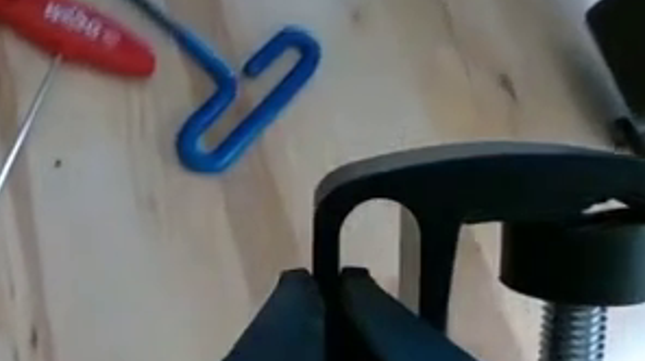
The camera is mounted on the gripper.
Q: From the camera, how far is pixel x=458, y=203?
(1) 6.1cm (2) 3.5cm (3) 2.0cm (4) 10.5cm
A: 4
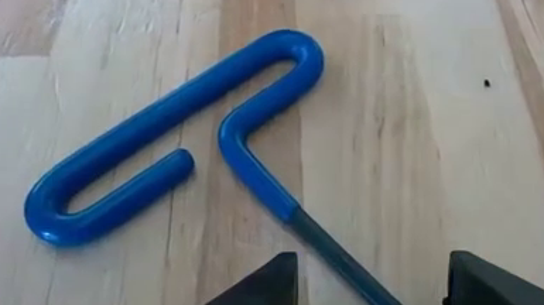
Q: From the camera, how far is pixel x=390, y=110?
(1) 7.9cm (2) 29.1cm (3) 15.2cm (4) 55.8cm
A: 3
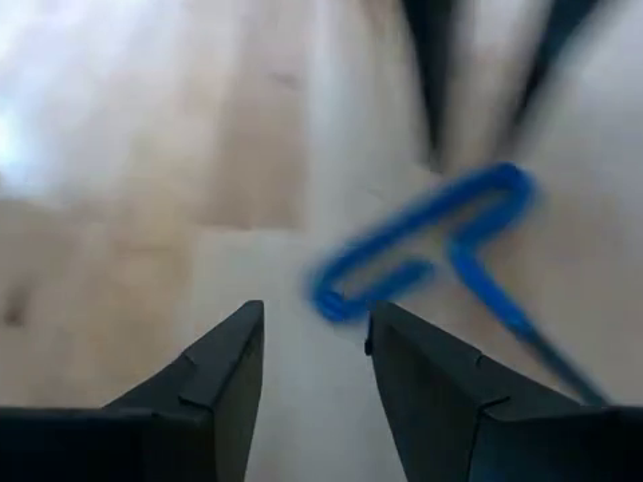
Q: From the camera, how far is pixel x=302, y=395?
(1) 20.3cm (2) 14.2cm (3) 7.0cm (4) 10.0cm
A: 2
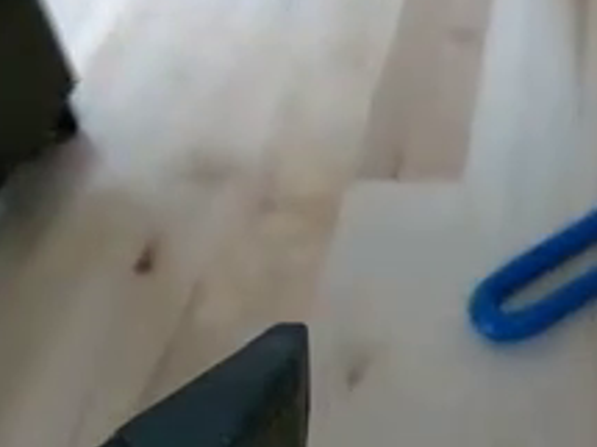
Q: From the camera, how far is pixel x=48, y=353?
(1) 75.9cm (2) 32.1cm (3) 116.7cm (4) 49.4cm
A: 2
